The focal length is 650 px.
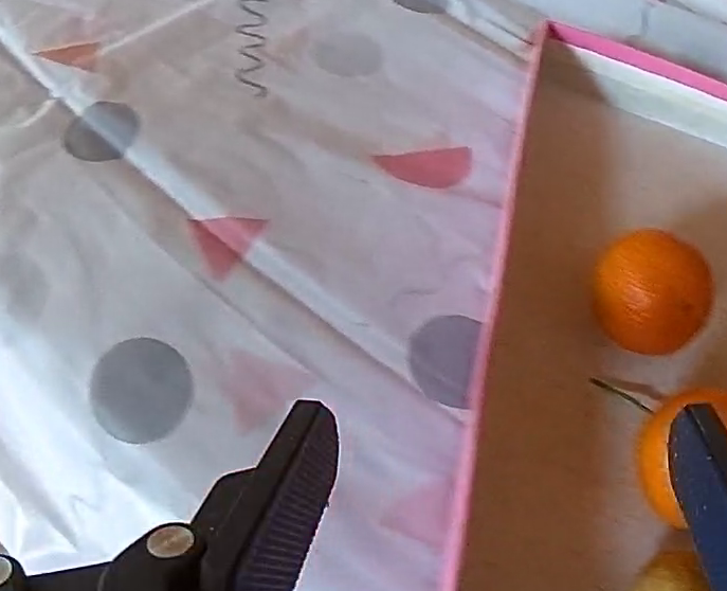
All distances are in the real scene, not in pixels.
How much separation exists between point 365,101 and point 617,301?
0.131m

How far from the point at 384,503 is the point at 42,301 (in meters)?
0.119

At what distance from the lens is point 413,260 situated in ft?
0.696

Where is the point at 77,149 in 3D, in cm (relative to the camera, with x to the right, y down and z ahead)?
(-10.6, -4.9, 21.8)

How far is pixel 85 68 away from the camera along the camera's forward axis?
0.241 m

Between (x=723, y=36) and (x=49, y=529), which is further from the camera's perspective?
(x=723, y=36)

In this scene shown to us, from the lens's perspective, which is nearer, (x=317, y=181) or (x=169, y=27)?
(x=317, y=181)

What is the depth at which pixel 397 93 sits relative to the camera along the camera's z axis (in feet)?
0.847

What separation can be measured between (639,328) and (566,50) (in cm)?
13.9

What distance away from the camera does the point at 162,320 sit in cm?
18.9

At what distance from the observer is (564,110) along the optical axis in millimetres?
260

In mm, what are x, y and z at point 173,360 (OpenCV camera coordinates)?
(-56, 19, 183)

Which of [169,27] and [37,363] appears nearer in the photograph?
[37,363]

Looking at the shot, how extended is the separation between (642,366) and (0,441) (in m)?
0.209

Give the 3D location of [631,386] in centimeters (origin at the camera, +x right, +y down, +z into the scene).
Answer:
(8.4, 3.0, 19.4)

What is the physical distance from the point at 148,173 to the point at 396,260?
92mm

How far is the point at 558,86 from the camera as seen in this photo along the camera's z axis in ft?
0.873

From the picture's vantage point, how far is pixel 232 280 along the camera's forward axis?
19.9cm

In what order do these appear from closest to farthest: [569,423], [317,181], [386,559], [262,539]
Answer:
[262,539], [386,559], [569,423], [317,181]

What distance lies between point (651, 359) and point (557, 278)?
1.67 inches

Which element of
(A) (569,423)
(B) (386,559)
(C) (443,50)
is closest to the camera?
(B) (386,559)

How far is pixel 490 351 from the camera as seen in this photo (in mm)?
165

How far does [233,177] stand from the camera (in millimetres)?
221
